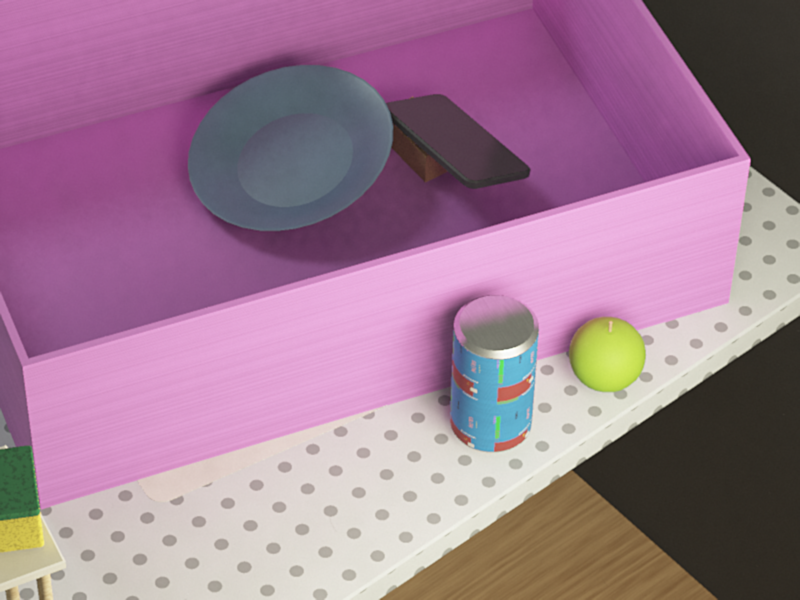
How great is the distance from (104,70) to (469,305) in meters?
0.45

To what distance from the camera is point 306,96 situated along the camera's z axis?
2.48 meters

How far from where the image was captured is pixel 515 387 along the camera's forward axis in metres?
2.20

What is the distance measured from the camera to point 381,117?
7.999 feet

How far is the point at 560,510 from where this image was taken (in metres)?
3.36

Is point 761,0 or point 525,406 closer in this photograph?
point 525,406

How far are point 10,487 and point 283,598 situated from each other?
1.144ft

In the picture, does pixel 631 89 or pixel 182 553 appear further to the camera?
pixel 631 89

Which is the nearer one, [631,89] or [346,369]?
[346,369]

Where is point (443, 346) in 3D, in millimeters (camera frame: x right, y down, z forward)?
(35, 37, 2266)

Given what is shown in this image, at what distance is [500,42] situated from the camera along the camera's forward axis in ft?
8.47

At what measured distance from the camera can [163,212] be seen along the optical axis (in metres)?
2.43

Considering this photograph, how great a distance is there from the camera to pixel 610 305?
2312 millimetres

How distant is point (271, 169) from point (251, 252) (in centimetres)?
9.0

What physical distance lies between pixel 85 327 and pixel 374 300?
0.28 metres

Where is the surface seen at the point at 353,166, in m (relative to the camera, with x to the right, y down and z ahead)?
(-0.040, -0.115, 2.431)

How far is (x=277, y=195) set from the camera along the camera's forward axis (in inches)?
95.76
